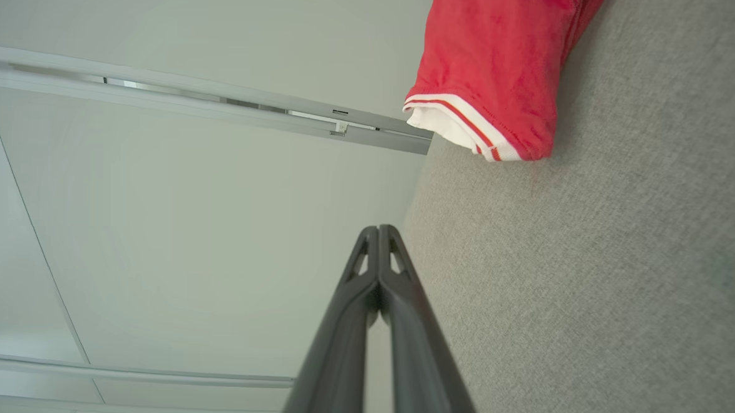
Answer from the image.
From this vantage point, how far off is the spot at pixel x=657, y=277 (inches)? 5 inches
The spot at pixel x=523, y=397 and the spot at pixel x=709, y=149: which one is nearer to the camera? the spot at pixel x=709, y=149
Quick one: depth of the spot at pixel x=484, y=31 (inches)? 6 inches
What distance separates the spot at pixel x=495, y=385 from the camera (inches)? 8 inches
